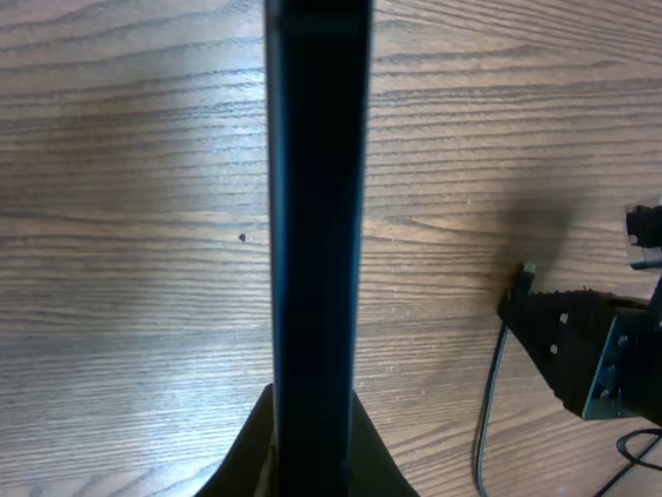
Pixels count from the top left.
- measured depth of the spot at pixel (x=442, y=363) (cm): 34.3
- distance between the spot at pixel (x=568, y=229) and the spot at pixel (x=640, y=94) (cm): 11.5
- distance camera to the spot at pixel (x=308, y=308) (cm): 5.4
- the spot at pixel (x=167, y=416) distance from the spot at pixel (x=308, y=308) (cm): 26.1
- nearer item, the spot at pixel (x=568, y=229) vs the spot at pixel (x=167, y=416): spot at pixel (x=167, y=416)
- foreground pick, the spot at pixel (x=611, y=73) vs the spot at pixel (x=633, y=234): spot at pixel (x=633, y=234)
- spatial distance the spot at pixel (x=611, y=73) to the spot at pixel (x=442, y=363) (cm): 24.8
